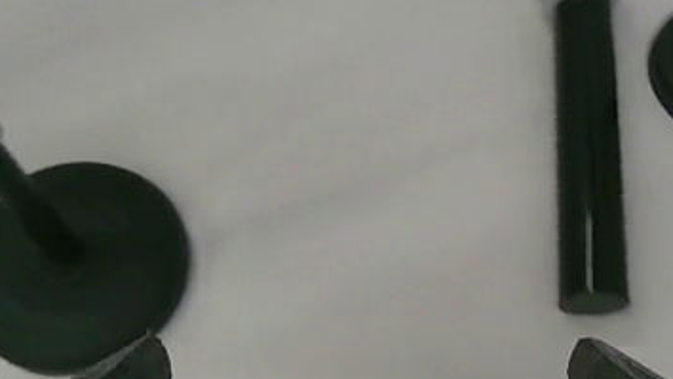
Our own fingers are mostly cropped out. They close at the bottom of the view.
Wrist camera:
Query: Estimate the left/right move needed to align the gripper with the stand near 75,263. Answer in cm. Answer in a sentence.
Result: The lateral shift required before the jaws line up with the stand near 75,263 is 15.3 cm to the left.
